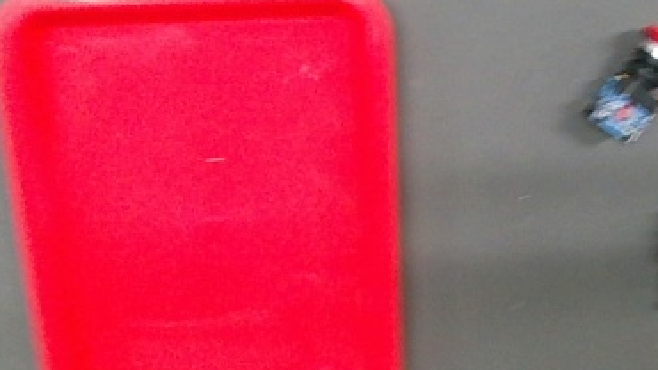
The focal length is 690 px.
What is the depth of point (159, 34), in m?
0.481
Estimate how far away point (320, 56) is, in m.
0.484
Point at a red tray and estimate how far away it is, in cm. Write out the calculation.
Pixel: (200, 132)
Edges: (14, 217), (398, 202)
Size in pixels = √((398 − 14)² + (217 − 202)²) = 384 px
True size ≈ 27.5 cm
Depth = focal length × true size ÷ size in pixels = 690 × 27.5 ÷ 384 = 49.4 cm
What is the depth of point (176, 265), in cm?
52.2
